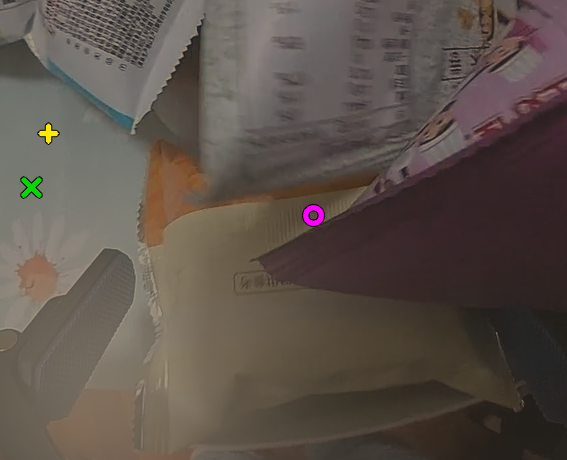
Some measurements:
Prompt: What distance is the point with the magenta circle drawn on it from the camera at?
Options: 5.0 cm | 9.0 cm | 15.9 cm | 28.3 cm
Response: 9.0 cm

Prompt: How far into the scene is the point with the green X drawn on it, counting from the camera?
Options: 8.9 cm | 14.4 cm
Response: 14.4 cm

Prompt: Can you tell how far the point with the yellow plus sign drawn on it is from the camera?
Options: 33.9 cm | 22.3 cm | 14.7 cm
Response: 14.7 cm

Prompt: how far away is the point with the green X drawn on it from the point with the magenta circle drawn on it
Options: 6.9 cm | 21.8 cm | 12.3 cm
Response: 12.3 cm

